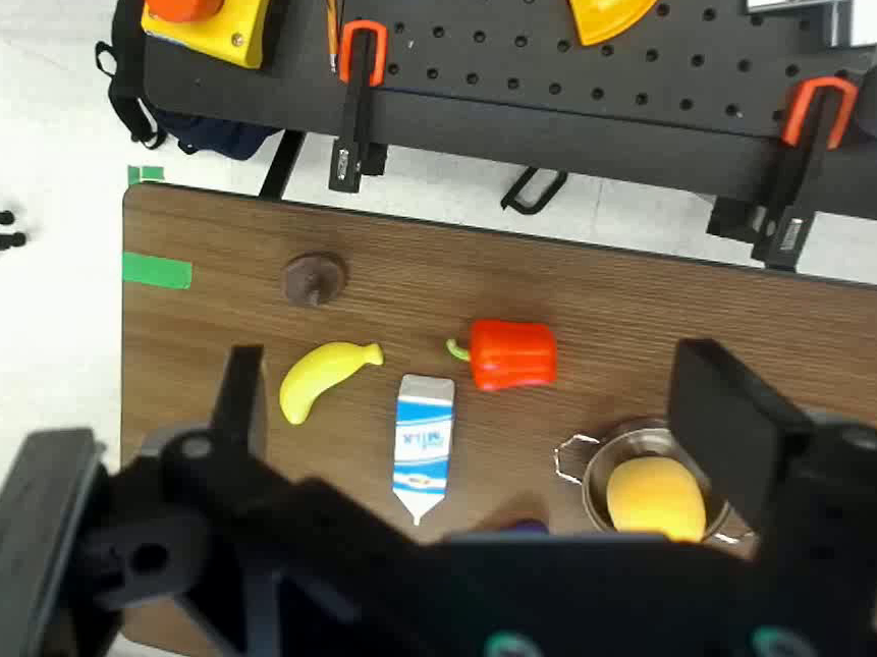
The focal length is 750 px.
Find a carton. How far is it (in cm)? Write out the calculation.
Pixel: (422, 444)
Opposite edges: (418, 523), (426, 376)
Size in pixels = √((426 − 418)² + (523 − 376)²) = 147 px
Real size ≈ 11.3 cm
Depth = focal length × real size ÷ size in pixels = 750 × 11.3 ÷ 147 = 57.7 cm
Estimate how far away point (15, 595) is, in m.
0.085
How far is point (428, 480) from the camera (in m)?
0.557
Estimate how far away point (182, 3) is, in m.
0.462
